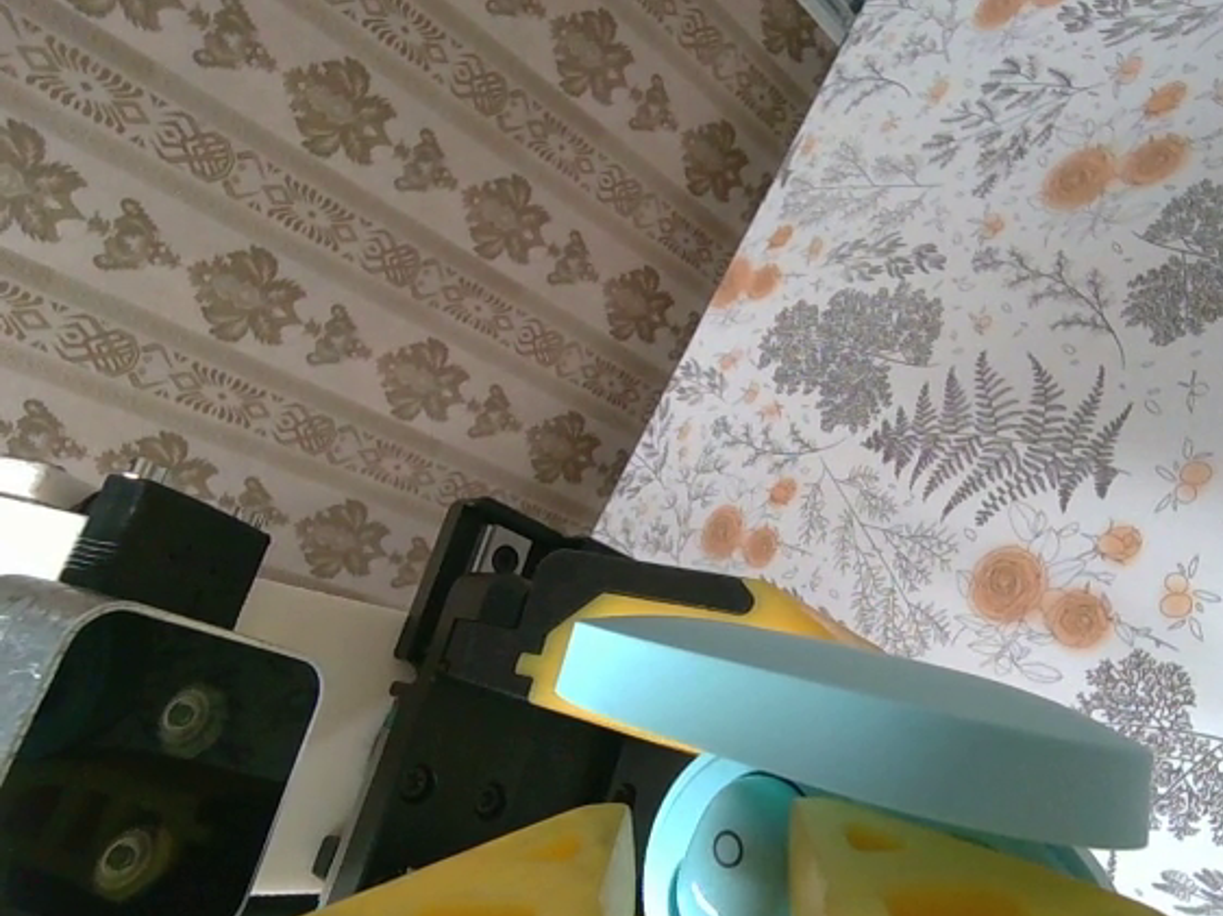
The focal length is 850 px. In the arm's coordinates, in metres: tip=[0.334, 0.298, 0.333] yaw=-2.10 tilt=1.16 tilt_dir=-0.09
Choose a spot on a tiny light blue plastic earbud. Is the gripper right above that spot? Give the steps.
Tiny light blue plastic earbud: at (732, 875)
Going straight down, the gripper lands at: (739, 845)
Offset right in the image ~ -0.003 m
Offset up in the image ~ -0.003 m
Image right, in the arm's axes = (cos(yaw), sin(yaw)) = (cos(-2.10), sin(-2.10)) = (-0.505, -0.863)
Image up, in the arm's axes = (-sin(yaw), cos(yaw)) = (0.863, -0.505)
Move = offset right * image right + offset up * image up = -0.003 * (-0.505, -0.863) + (-0.003) * (0.863, -0.505) = (-0.001, 0.004) m
New position = tip + move = (0.334, 0.298) + (-0.001, 0.004) = (0.333, 0.302) m
Distance to move = sqrt((-0.001)**2 + 0.004**2) = 0.004 m
Lined up (within 0.02 m)? 0.004 < 0.02, so yes
